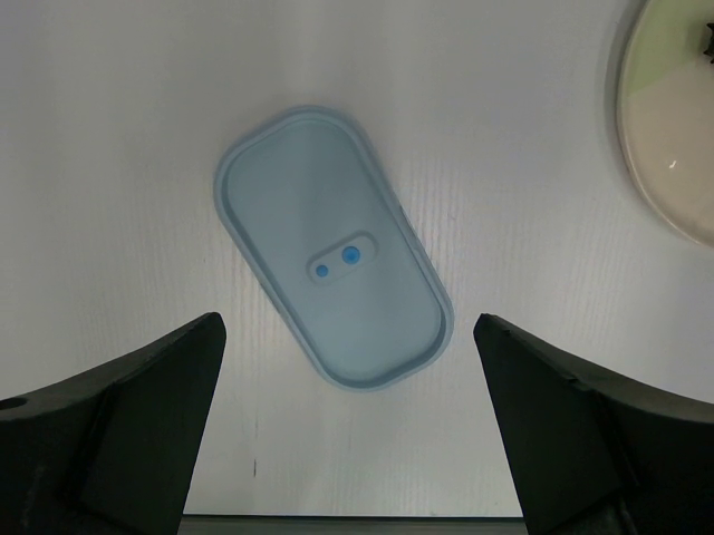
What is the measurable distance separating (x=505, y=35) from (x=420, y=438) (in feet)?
0.892

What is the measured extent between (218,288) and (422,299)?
0.134 metres

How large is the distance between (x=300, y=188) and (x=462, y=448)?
22.0 cm

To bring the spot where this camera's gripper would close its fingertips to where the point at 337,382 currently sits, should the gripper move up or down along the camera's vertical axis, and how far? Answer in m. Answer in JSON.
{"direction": "down", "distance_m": 0.057}

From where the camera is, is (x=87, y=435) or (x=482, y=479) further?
(x=482, y=479)

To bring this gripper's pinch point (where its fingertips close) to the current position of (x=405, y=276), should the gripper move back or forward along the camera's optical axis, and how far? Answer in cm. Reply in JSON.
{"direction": "forward", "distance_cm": 13.5}

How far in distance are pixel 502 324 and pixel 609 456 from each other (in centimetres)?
6.0

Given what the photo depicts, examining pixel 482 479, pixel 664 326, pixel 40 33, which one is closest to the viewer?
pixel 40 33

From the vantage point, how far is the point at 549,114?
0.263 metres

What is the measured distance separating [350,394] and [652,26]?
292mm

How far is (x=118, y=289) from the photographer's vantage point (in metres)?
0.282

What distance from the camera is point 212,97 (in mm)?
256

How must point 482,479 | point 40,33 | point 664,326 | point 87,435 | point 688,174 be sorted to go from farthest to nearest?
1. point 482,479
2. point 664,326
3. point 688,174
4. point 40,33
5. point 87,435

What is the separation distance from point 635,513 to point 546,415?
0.030 metres

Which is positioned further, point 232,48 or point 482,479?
point 482,479

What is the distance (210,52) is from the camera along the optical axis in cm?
25.0

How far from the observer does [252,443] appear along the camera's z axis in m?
0.314

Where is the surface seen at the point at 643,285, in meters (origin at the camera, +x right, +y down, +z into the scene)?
(0.193, 0.010, 0.292)

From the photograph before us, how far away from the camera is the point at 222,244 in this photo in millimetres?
277

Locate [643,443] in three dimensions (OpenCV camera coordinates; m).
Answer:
(0.044, 0.026, 0.066)

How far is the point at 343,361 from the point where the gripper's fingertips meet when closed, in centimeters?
15.5

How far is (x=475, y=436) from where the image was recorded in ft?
1.043

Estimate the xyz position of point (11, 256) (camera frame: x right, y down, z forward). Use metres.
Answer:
(-0.222, -0.009, 0.275)

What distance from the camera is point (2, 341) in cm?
28.8

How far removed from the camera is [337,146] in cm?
26.3

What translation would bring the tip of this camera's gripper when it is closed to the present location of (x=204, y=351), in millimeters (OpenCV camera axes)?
(-44, 5, -19)

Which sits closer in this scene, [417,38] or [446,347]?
[417,38]
